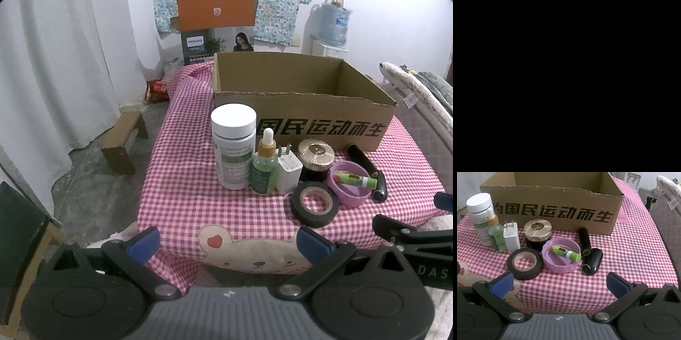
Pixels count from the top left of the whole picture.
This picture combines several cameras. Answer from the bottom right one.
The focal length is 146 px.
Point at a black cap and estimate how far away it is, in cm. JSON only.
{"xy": [593, 263], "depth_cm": 26.8}
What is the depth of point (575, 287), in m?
0.247
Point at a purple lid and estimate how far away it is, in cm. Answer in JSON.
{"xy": [559, 267], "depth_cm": 25.3}
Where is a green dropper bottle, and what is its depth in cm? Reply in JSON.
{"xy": [496, 235], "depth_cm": 26.6}
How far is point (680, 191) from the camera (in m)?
0.496
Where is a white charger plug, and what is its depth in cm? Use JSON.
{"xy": [511, 236], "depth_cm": 26.5}
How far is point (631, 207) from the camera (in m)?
0.450
